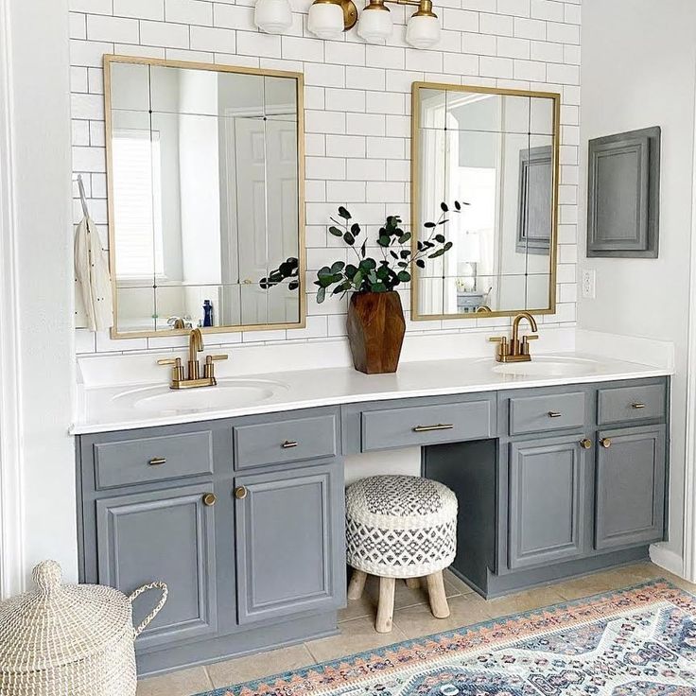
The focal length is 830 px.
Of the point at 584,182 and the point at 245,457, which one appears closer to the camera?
the point at 245,457

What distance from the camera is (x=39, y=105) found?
91.0 inches

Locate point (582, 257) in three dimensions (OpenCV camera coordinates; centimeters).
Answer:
(107, -41, 380)

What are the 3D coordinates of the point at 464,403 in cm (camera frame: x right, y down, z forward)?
(42, 20, 298)

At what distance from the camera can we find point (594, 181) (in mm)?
3674

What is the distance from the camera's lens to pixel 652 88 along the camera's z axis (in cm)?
333

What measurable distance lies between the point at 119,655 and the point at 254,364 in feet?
4.20

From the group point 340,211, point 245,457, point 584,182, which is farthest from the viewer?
point 584,182

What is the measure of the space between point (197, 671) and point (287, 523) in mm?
553

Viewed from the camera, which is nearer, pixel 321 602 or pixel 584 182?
pixel 321 602

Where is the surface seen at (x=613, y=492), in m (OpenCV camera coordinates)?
(1.05, 0.57, 3.29)

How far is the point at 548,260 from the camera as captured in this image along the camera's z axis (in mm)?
3760

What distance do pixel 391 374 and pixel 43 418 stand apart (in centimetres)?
135

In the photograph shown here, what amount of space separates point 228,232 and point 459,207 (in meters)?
1.01

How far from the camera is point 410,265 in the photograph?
3.47 meters

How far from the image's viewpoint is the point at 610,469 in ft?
10.7

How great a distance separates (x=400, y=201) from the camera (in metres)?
3.44

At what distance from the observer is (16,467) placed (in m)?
2.37

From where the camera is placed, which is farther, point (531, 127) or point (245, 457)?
point (531, 127)

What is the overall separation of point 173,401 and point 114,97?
1.09m

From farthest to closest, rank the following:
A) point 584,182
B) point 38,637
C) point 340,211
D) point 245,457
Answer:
point 584,182 → point 340,211 → point 245,457 → point 38,637

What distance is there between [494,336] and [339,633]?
4.79 ft

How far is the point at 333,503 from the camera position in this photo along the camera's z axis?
2.80m
